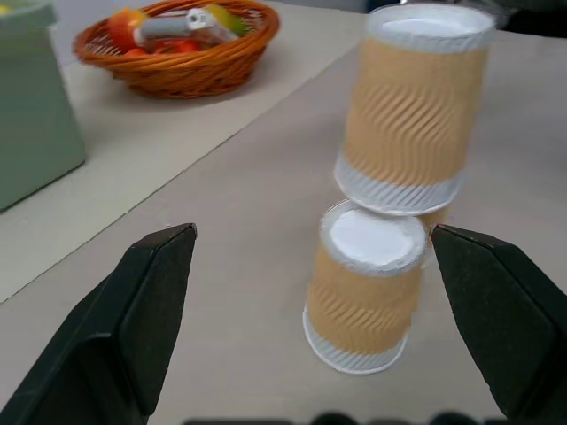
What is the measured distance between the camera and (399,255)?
0.515ft

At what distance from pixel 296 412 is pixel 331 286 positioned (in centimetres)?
7.3

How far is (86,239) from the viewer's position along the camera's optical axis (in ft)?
0.926

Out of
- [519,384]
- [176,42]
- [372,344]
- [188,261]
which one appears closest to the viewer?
[519,384]

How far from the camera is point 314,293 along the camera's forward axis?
7.58 inches

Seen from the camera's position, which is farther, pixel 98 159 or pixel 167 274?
pixel 98 159

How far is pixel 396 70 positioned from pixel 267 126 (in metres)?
0.281

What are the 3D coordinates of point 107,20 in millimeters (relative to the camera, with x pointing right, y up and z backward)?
(-262, 290, -511)

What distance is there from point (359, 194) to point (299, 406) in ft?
0.390

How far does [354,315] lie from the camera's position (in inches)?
6.83

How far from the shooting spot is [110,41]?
19.45 inches

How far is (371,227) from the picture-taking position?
0.554 ft

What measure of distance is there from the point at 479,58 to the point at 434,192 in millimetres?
58

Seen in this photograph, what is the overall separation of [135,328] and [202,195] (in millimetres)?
264

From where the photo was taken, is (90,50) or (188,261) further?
(90,50)

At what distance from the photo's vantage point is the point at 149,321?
6.8 centimetres

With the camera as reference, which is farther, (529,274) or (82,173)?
(82,173)

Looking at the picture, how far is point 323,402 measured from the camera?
0.188 m

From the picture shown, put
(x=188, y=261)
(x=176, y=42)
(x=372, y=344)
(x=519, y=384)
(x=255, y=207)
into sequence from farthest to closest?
(x=176, y=42) > (x=255, y=207) > (x=372, y=344) > (x=188, y=261) > (x=519, y=384)

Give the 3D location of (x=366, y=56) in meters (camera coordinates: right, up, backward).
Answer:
(0.034, 0.065, -0.143)

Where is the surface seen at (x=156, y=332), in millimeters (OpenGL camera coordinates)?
(-26, -25, -72)

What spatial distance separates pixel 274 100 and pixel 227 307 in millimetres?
303

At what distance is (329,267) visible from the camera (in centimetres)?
17.3
